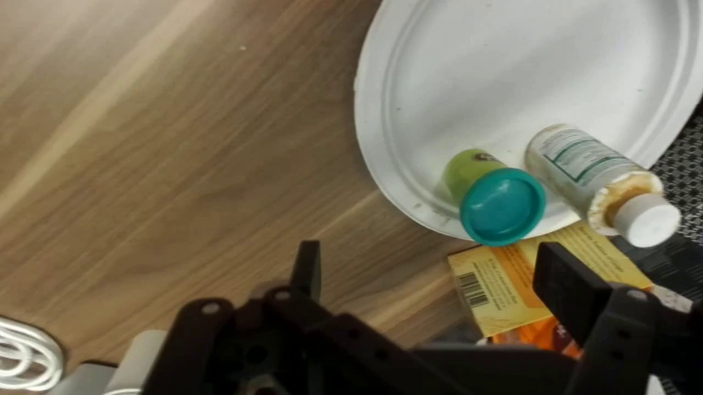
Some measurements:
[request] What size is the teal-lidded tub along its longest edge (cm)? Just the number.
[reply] 6.8
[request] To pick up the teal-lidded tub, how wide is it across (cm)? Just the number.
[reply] 4.7
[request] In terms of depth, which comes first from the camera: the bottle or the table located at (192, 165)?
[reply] bottle
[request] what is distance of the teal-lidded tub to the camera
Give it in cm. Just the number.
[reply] 23.6
